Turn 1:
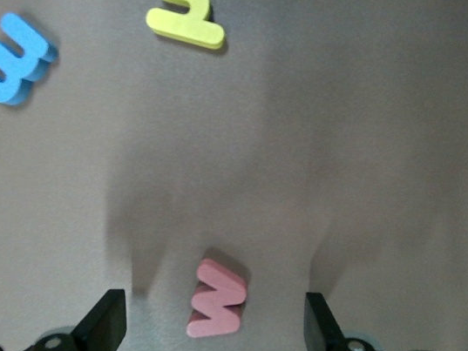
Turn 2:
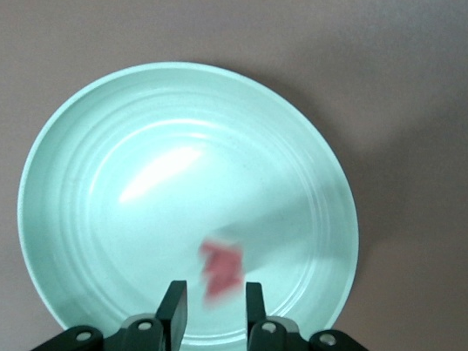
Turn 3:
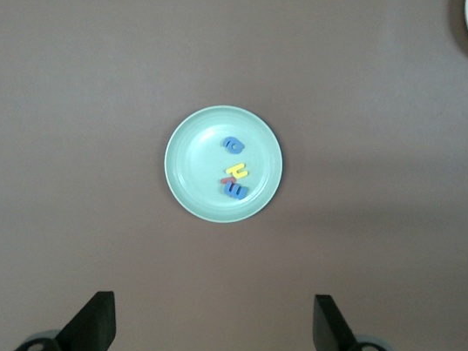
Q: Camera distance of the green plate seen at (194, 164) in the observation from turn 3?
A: Around 596 millimetres.
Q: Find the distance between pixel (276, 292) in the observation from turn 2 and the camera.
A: Around 210 millimetres.
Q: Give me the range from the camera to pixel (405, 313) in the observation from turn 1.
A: Around 154 millimetres.
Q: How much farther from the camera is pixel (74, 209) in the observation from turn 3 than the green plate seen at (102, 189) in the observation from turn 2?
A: 400 millimetres.
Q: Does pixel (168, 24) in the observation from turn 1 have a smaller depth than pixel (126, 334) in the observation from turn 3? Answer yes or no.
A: Yes.
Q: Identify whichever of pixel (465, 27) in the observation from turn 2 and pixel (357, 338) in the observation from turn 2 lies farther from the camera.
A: Pixel (357, 338) in the observation from turn 2.
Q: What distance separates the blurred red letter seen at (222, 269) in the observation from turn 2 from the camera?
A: Around 214 millimetres.
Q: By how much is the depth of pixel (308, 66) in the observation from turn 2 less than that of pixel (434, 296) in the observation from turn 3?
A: 447 millimetres.
